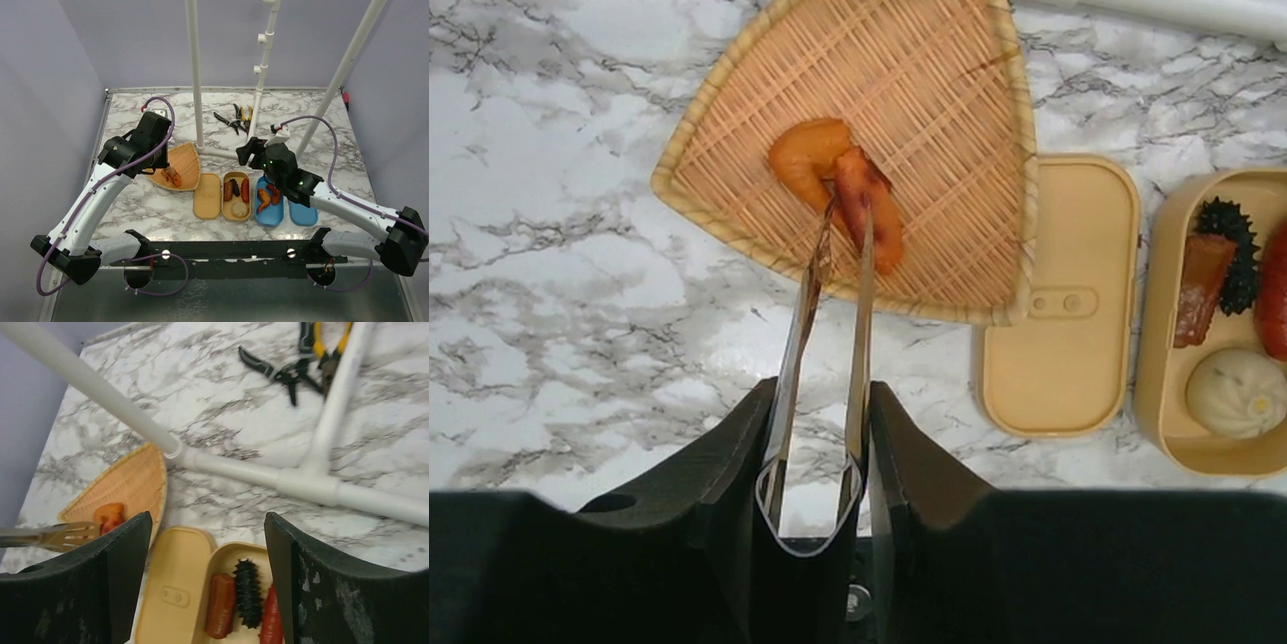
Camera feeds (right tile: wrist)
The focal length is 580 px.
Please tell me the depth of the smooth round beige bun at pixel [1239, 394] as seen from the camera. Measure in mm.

360 millimeters.

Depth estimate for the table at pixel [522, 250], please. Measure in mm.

379 millimeters.

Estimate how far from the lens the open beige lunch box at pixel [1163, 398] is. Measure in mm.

354 millimeters.

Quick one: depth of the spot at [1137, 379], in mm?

387 millimeters.

